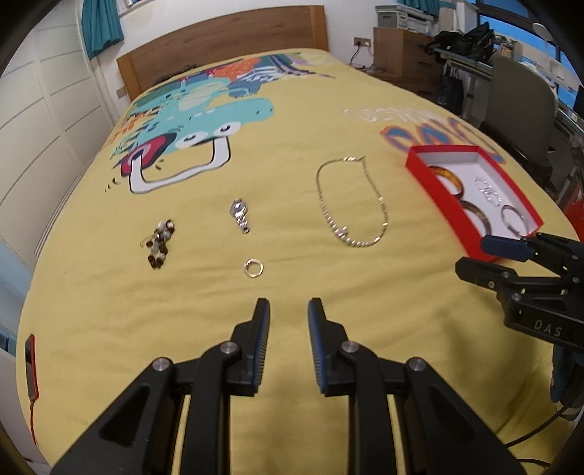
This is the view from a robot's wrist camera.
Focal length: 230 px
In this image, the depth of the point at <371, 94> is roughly 57.8 cm.
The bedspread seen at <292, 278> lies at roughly 22.8 cm from the camera.
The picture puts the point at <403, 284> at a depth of 20.5 cm.
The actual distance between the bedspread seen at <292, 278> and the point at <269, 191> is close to 13.5 cm.
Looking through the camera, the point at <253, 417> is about 15.2 cm away.
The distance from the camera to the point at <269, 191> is 30.3 cm.
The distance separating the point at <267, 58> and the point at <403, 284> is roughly 137.5 cm.
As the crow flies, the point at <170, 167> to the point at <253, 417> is 44.6 cm.
